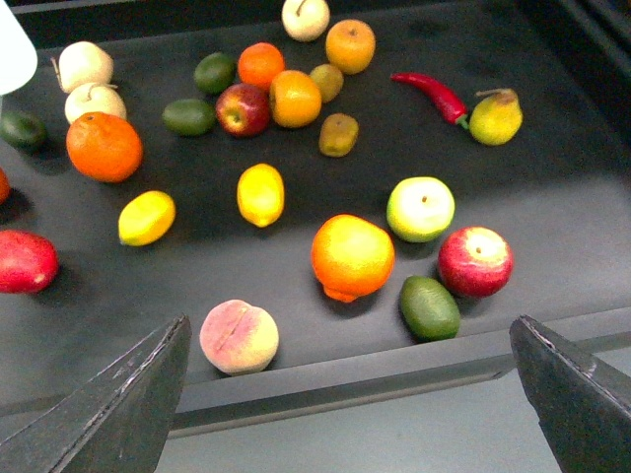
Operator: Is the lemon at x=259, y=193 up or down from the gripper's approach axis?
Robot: To aim directly at the lemon at x=259, y=193, the end effector must shift, in its own frame, down.
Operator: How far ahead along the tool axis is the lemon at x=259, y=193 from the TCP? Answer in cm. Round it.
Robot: Roughly 39 centimeters.
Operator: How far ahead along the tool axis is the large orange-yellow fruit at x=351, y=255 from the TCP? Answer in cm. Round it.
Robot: 28 centimeters along the approach axis.
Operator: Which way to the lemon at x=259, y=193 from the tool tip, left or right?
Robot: Looks like left.
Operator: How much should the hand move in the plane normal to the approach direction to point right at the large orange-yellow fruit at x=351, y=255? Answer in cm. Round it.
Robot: Go 3 centimeters to the right and 16 centimeters down.
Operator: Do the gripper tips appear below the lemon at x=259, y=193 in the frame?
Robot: Yes.
